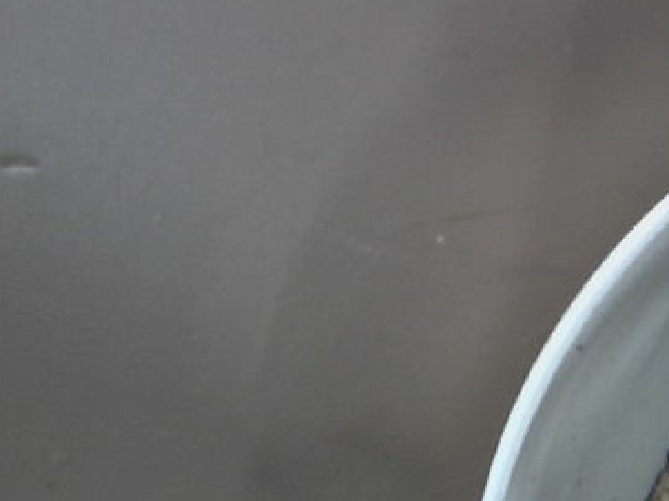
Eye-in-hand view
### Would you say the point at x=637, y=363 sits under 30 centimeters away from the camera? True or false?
True.

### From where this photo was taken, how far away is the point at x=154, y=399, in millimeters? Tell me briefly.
The point at x=154, y=399 appears at a camera distance of 177 millimeters.

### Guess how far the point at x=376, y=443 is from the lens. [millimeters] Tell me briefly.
The z-distance from the camera to the point at x=376, y=443 is 182 millimeters.

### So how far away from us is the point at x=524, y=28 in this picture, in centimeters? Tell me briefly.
The point at x=524, y=28 lies at roughly 16.8 centimeters from the camera.

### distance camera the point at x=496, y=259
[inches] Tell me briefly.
The estimated depth of the point at x=496, y=259 from the camera is 6.9 inches.

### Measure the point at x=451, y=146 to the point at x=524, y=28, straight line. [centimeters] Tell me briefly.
The point at x=451, y=146 and the point at x=524, y=28 are 2.7 centimeters apart.

